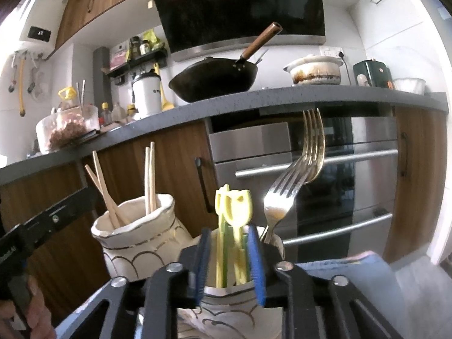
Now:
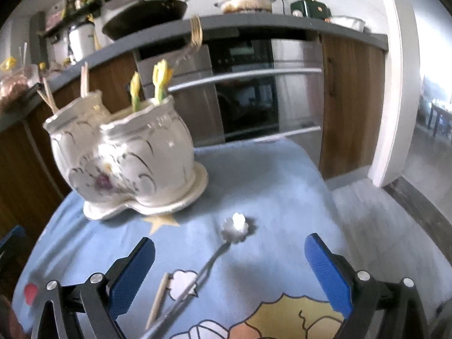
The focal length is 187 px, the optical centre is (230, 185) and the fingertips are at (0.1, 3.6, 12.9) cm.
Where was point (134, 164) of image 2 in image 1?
[225, 331]
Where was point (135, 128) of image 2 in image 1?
[232, 302]
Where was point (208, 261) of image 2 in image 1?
out of view
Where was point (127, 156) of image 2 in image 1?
[218, 324]
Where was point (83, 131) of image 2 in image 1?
[149, 264]
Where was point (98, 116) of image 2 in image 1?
[171, 244]
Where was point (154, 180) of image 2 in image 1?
out of view
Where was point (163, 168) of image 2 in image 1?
[258, 331]
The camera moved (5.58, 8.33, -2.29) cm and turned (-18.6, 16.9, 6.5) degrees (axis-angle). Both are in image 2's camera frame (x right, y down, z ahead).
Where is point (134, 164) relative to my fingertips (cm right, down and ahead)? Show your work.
In image 1: (225, 331)
Lens distortion: too large to triangulate
Estimated depth ~ 14.4 cm
Right of the camera ~ -8.2 cm
Down from the camera ~ -1.8 cm
Offset = (right, down, depth) - fingertips = (-8.2, -1.8, 14.4) - (0.1, 3.6, 12.9) = (-8.3, -5.4, 1.5) cm
Between the fingers? no
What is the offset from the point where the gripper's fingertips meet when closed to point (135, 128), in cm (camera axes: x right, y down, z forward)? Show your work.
In image 1: (232, 302)
Lens distortion: too large to triangulate
Estimated depth ~ 13.4 cm
Right of the camera ~ -7.8 cm
Down from the camera ~ -4.7 cm
Offset = (right, down, depth) - fingertips = (-7.8, -4.7, 13.4) - (0.1, 3.6, 12.9) = (-7.9, -8.3, 0.5) cm
Between the fingers? no
